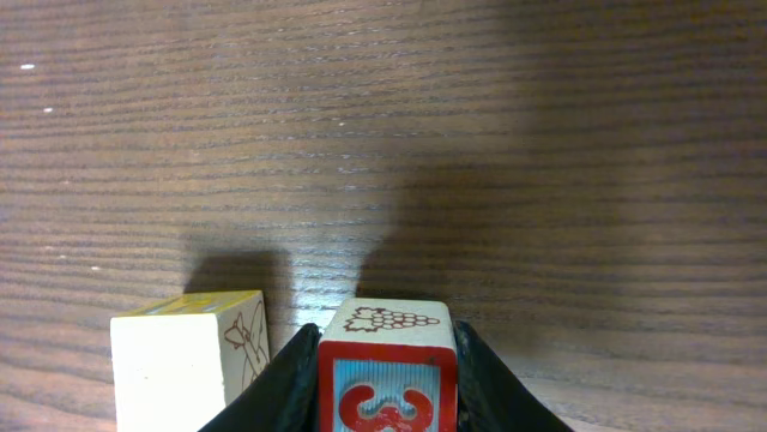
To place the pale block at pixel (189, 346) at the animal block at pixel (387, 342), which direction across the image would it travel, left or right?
right
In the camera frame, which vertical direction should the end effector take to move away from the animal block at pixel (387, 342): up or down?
down
